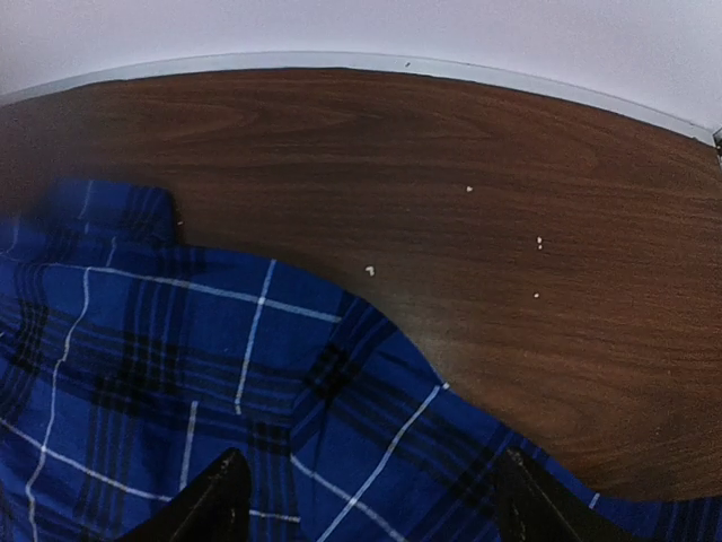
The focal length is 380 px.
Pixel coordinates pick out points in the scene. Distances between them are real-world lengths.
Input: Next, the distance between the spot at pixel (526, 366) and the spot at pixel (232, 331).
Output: ~17.5cm
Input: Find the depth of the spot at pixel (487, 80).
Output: ~27.3cm
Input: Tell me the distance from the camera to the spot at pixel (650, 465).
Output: ~19.1cm
